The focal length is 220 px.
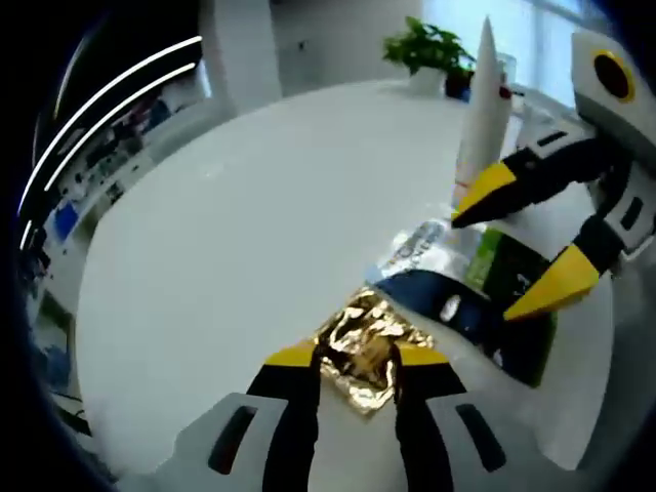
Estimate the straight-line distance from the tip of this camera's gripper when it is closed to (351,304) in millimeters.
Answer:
27

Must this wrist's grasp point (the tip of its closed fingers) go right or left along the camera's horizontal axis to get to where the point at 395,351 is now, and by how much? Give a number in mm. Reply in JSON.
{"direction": "right", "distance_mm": 27}

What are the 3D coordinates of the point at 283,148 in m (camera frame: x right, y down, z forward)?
(-0.116, -0.184, 0.341)

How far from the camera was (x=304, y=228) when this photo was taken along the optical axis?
0.200 metres

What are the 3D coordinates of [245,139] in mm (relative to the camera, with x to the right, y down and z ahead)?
(-244, -265, 422)

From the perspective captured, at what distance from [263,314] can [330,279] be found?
0.057 m

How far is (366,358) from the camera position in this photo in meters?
0.122

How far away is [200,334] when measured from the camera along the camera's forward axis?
0.135 metres

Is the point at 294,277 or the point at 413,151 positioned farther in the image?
the point at 413,151

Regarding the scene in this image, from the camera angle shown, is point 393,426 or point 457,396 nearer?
point 457,396

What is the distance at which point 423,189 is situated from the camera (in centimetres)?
22.5

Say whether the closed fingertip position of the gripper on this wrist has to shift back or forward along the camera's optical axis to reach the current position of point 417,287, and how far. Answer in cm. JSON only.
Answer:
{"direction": "forward", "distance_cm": 2.1}

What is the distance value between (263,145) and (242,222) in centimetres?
24.3

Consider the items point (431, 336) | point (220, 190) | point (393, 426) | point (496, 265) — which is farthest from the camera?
point (220, 190)

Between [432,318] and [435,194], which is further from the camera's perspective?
[435,194]

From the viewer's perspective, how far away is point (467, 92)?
1.884 feet

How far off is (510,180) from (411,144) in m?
0.261

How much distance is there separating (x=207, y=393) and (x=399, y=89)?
110.3 centimetres

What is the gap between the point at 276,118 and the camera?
20.58 inches

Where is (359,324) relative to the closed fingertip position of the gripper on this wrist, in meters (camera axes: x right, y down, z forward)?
(0.009, -0.003, 0.013)

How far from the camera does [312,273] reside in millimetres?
167

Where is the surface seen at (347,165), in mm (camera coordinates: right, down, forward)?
(-1, -114, 270)

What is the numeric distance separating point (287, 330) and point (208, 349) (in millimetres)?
69

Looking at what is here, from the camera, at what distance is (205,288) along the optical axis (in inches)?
6.46

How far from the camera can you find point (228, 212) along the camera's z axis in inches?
9.14

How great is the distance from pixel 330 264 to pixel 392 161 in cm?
18.1

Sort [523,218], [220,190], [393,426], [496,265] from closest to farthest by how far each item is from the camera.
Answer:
[393,426] → [496,265] → [523,218] → [220,190]
